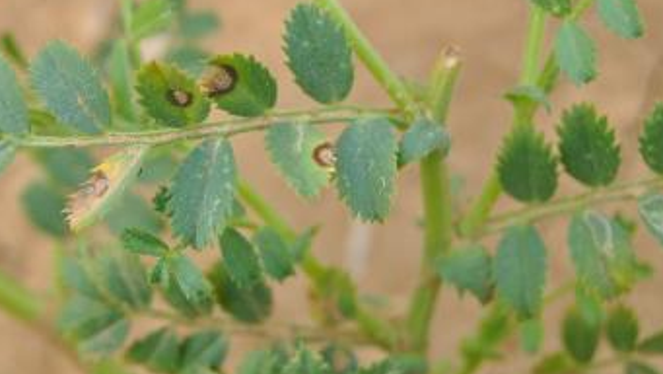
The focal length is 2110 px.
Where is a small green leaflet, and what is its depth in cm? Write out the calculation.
Location: (203, 193)
Edges: (191, 246), (216, 139)
Span in pixels = sqrt((216 - 191)^2 + (246 - 139)^2) = 110 px
Actual span: about 1.3 cm
Distance from the camera = focal length * actual span / span in pixels = 2110 * 1.3 / 110 = 24.9 cm
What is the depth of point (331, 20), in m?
0.250
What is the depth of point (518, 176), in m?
0.276
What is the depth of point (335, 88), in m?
0.254
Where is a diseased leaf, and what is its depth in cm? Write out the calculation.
Location: (368, 168)
Edges: (368, 119), (368, 221)
Span in pixels = 221 - 119 = 102 px
Actual span: about 1.2 cm
Distance from the camera = focal length * actual span / span in pixels = 2110 * 1.2 / 102 = 24.8 cm
